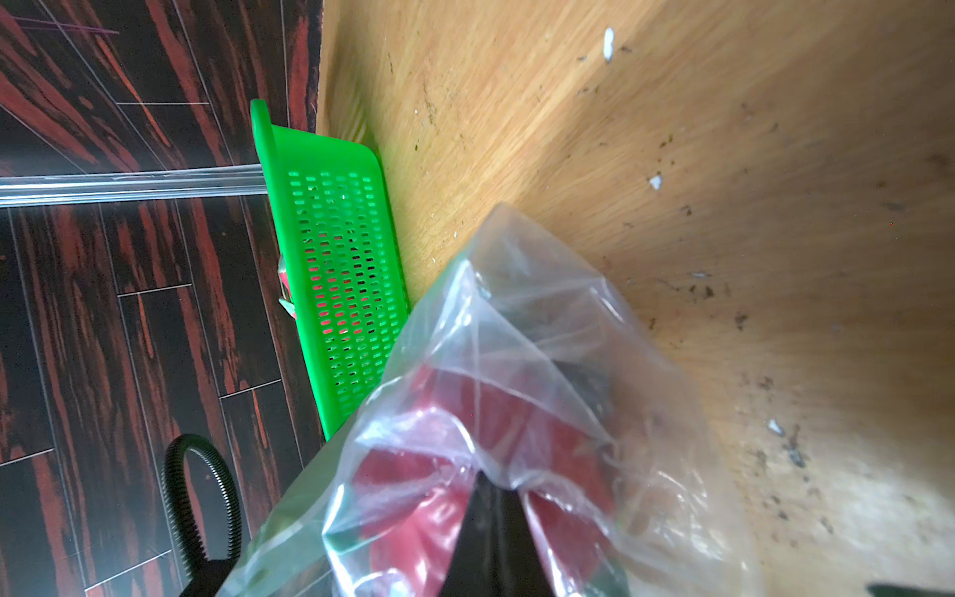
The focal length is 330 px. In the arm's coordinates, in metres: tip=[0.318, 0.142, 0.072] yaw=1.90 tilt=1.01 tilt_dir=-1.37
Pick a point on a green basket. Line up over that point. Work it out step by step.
Green basket: pixel (323, 175)
Going straight down, the gripper lands at: (631, 404)
Offset right in the image ≈ -0.267 m
Offset up in the image ≈ 0.071 m
Image right, in the arm's axes = (cos(yaw), sin(yaw)) = (cos(1.90), sin(1.90)) = (-0.323, 0.946)
Image up, in the arm's axes = (-sin(yaw), cos(yaw)) = (-0.946, -0.323)
Move = offset right × image right + offset up × image up = -0.267 × (-0.323, 0.946) + 0.071 × (-0.946, -0.323) = (0.019, -0.276) m
Goal = tip + move = (0.318, 0.142) + (0.019, -0.276) = (0.337, -0.134) m
Distance to move = √(0.019² + (-0.276)²) = 0.277 m
Lined up before the move (within 0.02 m)? 0.277 ≥ 0.02, so no
